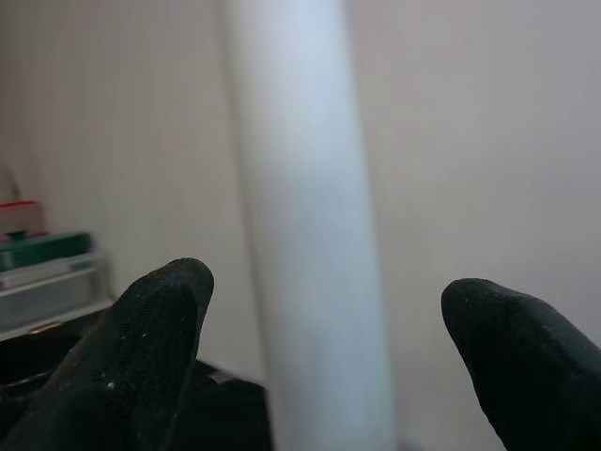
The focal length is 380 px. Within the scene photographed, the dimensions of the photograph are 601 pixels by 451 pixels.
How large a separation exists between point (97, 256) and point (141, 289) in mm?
947

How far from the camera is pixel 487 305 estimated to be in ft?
0.263

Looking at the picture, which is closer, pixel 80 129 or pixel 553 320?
pixel 553 320

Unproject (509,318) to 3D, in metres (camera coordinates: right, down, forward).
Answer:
(0.040, 0.018, 0.073)

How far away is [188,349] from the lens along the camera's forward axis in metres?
0.080

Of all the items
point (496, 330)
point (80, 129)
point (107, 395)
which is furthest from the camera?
point (80, 129)

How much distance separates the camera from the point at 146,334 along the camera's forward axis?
65mm

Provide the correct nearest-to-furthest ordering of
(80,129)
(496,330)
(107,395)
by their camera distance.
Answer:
(107,395) → (496,330) → (80,129)

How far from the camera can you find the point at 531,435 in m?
0.067

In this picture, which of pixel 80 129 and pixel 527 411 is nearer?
pixel 527 411

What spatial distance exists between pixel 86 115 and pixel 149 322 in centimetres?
90.6

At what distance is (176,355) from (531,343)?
2.57 inches

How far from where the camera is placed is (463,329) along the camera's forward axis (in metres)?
0.088

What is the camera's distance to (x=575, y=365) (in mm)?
61

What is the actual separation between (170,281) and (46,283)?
3.159ft

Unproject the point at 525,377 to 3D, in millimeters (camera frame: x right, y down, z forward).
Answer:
(40, 27, 69)

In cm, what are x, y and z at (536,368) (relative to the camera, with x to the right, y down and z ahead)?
(4.1, 2.5, 6.6)

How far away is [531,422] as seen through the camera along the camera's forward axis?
6.7 cm

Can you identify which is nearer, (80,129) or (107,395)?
(107,395)

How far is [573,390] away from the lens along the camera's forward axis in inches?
2.35

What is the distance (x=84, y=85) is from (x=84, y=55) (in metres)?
0.060

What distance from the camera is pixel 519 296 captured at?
7.9 cm

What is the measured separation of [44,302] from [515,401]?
1.008 meters
